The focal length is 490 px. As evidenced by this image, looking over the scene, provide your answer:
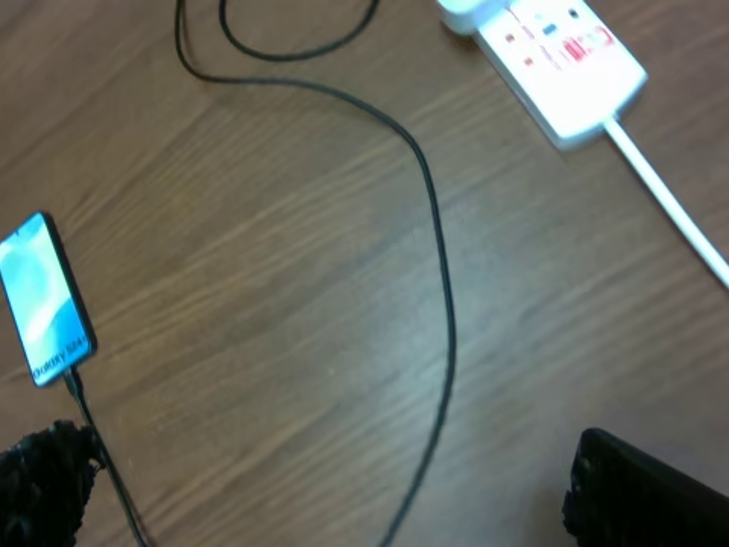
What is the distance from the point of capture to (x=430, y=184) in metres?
0.36

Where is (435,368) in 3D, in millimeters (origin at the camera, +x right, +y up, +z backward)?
(48, -65, -341)

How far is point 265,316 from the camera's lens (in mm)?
384

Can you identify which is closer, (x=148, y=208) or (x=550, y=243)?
(x=550, y=243)

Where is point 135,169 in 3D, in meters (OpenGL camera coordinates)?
(-0.212, 0.097, -0.444)

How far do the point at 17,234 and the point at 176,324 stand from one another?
0.690 ft

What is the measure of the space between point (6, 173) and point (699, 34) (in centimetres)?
61.8

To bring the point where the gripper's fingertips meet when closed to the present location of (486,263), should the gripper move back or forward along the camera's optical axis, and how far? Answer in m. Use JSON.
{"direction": "forward", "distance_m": 0.248}

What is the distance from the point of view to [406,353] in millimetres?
349

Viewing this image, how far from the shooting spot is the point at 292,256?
0.39m

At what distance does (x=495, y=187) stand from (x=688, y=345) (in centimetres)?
15.1

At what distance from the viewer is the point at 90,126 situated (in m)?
0.47

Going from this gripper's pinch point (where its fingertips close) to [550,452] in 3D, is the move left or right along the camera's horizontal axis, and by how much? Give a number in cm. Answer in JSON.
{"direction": "right", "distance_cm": 12.1}

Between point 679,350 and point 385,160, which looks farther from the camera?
point 385,160

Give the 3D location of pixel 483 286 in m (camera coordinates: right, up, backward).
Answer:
(0.081, -0.009, -0.341)

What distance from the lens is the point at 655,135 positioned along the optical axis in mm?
324

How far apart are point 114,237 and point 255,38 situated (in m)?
0.22

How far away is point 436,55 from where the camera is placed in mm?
376

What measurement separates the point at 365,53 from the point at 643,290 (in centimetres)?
26.6

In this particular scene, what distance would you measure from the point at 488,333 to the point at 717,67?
0.722 ft

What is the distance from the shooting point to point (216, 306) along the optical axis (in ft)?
1.30

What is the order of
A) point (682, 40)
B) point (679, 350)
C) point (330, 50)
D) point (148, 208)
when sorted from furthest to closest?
point (148, 208) > point (330, 50) > point (682, 40) > point (679, 350)

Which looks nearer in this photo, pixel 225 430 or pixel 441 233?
pixel 441 233

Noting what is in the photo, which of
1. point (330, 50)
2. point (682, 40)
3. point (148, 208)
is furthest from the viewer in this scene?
point (148, 208)

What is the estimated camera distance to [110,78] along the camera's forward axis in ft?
1.55

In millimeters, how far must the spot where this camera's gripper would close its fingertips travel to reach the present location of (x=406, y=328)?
259

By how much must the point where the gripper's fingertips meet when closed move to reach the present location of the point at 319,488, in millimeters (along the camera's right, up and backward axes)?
(-27, -120, -257)
